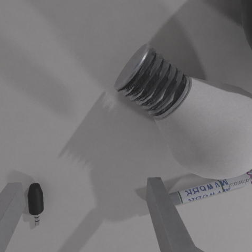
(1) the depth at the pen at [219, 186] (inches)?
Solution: In this image, the depth of the pen at [219, 186] is roughly 5.9 inches.
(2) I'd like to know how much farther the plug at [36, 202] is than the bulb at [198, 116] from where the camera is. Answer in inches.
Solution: With the bulb at [198, 116] set to zero depth, the plug at [36, 202] sits at 1.8 inches.
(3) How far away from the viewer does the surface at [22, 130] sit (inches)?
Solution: The camera sees the surface at [22, 130] at a depth of 5.0 inches.
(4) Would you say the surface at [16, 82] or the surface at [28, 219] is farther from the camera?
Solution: Of the pair the surface at [16, 82] and the surface at [28, 219], the one farther out is the surface at [28, 219].
